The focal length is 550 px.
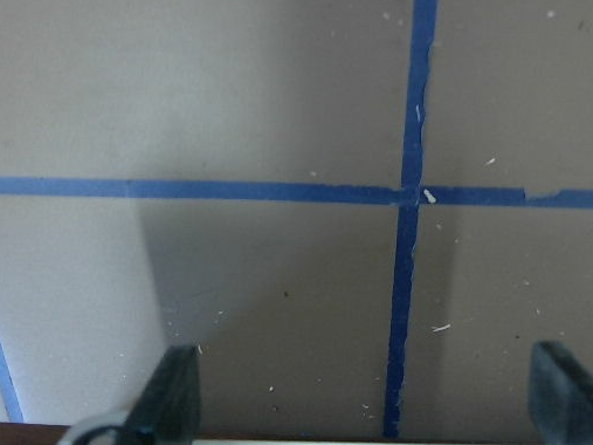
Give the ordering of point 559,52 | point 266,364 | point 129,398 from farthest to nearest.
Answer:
point 129,398
point 266,364
point 559,52

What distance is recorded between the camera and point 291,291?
11.63 inches

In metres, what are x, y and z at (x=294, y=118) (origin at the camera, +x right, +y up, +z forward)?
(-0.001, 0.048, 0.255)

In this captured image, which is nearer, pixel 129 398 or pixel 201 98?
pixel 201 98

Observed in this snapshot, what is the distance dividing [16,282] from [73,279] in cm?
3.4

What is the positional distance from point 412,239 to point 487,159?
0.176 feet

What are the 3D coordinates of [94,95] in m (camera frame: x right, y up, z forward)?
(-0.095, 0.060, 0.262)

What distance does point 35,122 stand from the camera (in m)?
0.272

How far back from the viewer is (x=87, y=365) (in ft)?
1.097

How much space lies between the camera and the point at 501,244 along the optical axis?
0.269 meters

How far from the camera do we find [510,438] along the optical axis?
0.322 meters

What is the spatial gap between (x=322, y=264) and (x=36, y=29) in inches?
6.84

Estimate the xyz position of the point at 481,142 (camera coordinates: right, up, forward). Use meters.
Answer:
(0.086, 0.037, 0.249)

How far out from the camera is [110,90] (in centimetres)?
26.0

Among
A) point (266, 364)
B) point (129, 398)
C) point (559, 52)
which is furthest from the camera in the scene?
point (129, 398)

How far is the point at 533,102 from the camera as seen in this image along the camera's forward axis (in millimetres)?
239

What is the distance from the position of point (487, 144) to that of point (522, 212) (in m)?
0.040

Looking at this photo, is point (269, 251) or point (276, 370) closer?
point (269, 251)

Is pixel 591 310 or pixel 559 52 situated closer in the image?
pixel 559 52

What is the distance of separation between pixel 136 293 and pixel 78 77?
118mm

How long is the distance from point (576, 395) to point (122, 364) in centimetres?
27.7

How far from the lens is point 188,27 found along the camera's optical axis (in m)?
0.243

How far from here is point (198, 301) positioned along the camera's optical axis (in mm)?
305
